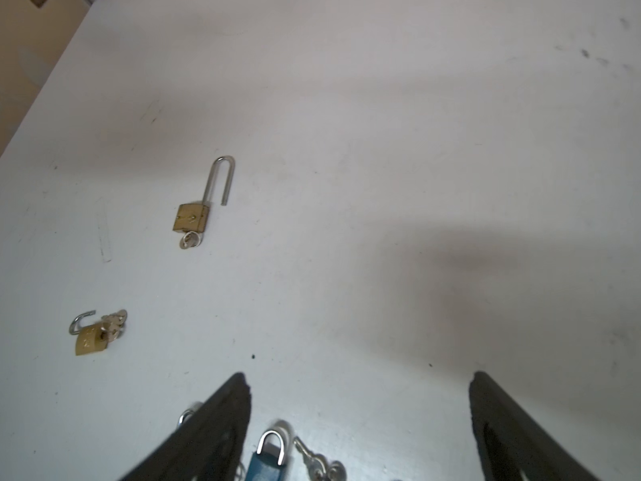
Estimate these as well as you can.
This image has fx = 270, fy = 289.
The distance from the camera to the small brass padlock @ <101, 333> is 257 millimeters.
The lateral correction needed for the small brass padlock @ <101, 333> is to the left.
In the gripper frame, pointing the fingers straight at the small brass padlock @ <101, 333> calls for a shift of 246 millimeters to the left and 107 millimeters down.
